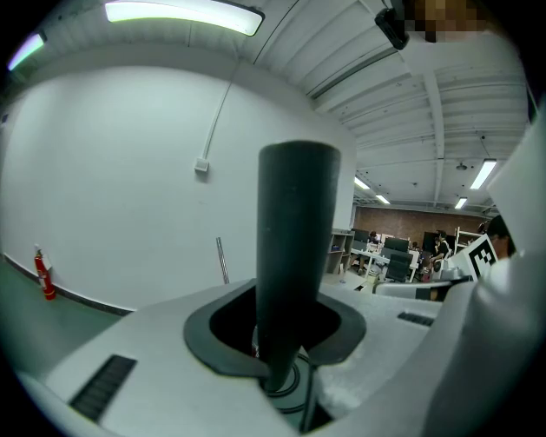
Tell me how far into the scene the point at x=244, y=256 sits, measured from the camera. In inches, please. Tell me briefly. 42.7 inches from the camera.
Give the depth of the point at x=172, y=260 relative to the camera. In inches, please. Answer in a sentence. It's about 31.4 inches away.
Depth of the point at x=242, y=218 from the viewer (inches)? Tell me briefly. 41.3 inches, roughly.
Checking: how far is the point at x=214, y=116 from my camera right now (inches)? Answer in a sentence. The camera is 32.7 inches from the point at x=214, y=116.
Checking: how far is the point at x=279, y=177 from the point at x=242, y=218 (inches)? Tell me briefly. Estimated: 40.4 inches.
